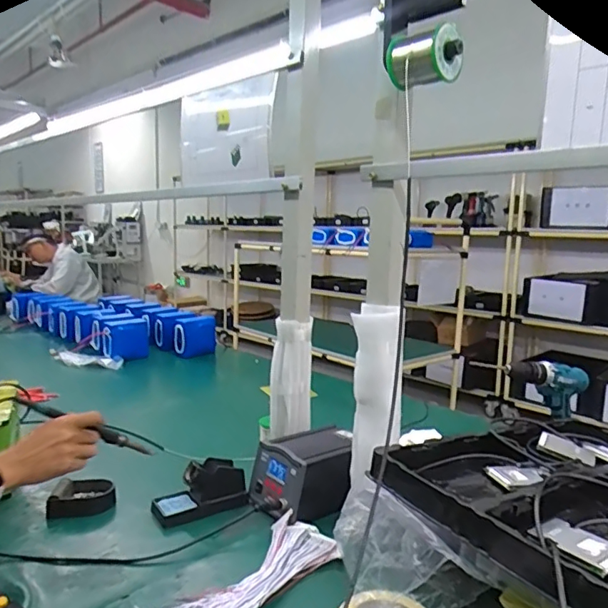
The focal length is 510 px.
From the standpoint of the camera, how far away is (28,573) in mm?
672

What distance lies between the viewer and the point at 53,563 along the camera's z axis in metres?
0.698

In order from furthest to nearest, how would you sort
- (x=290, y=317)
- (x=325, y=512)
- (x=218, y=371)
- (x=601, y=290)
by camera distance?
1. (x=601, y=290)
2. (x=218, y=371)
3. (x=290, y=317)
4. (x=325, y=512)

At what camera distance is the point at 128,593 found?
25.16 inches

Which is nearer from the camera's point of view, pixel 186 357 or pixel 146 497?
pixel 146 497

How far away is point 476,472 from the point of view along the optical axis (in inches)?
29.02

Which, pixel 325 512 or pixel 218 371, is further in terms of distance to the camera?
pixel 218 371

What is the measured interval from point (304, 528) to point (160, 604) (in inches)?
8.81

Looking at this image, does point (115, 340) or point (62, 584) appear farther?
point (115, 340)

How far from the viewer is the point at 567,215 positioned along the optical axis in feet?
8.562

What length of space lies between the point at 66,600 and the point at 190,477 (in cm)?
24.6

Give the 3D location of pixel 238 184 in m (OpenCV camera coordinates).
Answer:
(-0.131, -0.240, 1.023)

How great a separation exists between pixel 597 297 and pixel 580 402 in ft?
1.738

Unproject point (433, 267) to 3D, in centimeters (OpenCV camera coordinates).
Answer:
(57.7, -16.4, 226.8)

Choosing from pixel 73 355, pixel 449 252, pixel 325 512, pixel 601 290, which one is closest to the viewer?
pixel 325 512

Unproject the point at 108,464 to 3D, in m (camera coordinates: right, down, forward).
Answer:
(-0.355, 0.292, 0.925)

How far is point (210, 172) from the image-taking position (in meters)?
1.032

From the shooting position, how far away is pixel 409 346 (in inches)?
103.95

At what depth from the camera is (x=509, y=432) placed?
2.707 ft

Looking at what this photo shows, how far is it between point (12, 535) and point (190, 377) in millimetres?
1110

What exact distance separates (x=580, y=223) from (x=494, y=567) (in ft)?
8.111

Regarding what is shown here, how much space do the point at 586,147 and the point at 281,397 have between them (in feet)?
2.003

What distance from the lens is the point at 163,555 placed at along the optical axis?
715 millimetres
